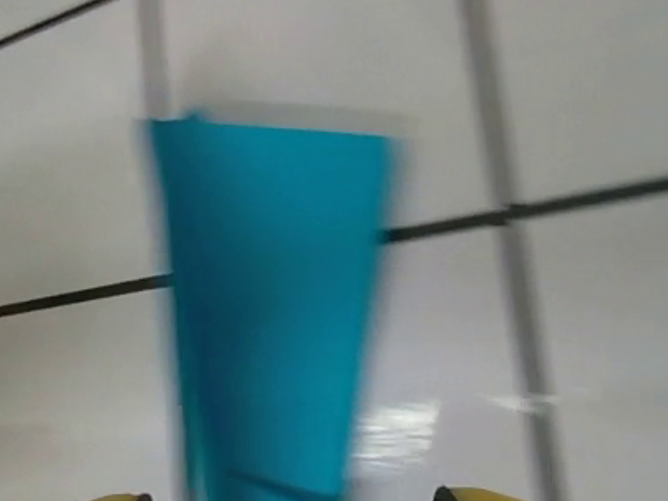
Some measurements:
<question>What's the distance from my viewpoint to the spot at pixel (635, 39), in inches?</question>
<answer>6.5 in</answer>
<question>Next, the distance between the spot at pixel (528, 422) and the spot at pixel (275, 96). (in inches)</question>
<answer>4.4 in</answer>
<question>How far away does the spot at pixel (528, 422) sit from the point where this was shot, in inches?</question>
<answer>6.4 in</answer>
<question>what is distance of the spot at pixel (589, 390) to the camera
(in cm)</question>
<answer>15.8 cm</answer>
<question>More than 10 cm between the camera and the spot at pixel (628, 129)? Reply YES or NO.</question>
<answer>YES</answer>
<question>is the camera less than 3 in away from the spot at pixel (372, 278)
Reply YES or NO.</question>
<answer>NO</answer>
